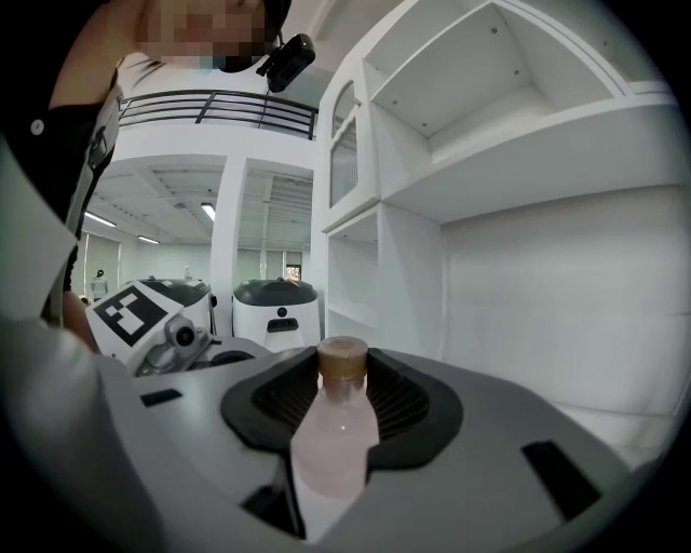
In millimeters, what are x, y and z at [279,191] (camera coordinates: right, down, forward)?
(-1114, -1358, 2481)

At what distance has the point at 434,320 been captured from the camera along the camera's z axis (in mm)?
396

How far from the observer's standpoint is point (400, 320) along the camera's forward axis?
0.331m

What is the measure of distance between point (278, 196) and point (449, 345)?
3100 millimetres

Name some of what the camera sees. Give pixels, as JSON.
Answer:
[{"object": "container", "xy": [329, 437]}]

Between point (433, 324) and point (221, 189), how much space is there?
1.926m

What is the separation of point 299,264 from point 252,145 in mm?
5041

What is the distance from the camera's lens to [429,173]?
0.208 m

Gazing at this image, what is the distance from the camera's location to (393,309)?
322mm

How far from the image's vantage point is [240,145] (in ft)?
4.300

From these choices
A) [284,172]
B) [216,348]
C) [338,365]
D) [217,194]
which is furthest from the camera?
[217,194]

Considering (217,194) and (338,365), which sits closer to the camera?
(338,365)

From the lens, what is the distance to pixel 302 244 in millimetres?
5518

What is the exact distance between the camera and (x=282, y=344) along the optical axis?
0.830 m

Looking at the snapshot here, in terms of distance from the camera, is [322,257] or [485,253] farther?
[322,257]

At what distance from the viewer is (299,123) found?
1829 millimetres

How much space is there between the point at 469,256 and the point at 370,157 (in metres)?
0.352

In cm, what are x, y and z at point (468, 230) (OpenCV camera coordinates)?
(33.1, -11.2, 37.2)
